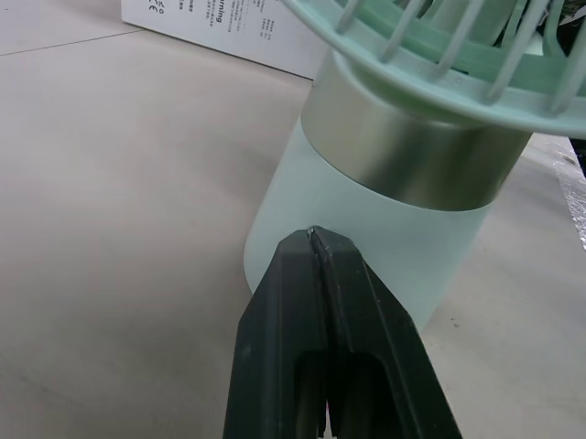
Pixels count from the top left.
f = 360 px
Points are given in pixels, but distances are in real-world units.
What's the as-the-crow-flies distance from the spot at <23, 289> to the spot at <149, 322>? 0.036 m.
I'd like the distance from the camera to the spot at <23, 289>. 0.100 m.
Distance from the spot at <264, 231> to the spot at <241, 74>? 0.203 m.
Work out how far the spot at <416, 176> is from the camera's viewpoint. 0.088 m.
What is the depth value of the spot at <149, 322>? 0.103 m.
